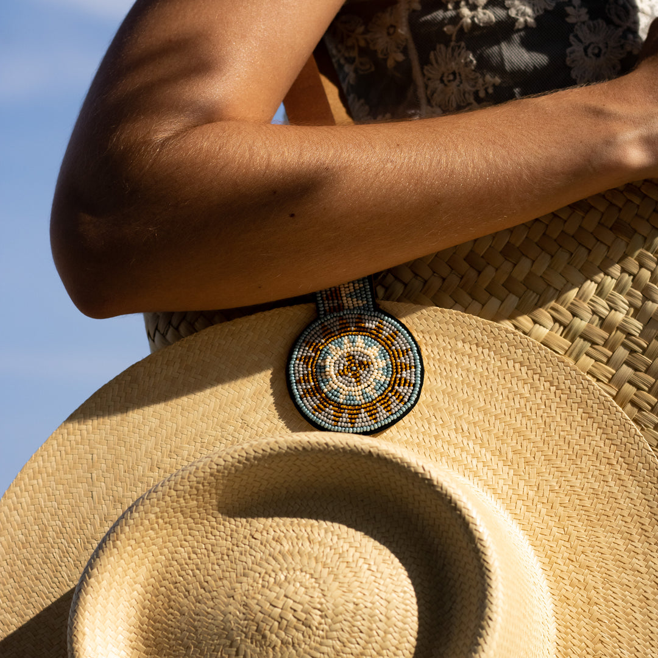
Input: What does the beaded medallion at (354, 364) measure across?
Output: about 6.5 centimeters
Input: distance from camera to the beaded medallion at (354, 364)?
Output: about 53.5 centimeters
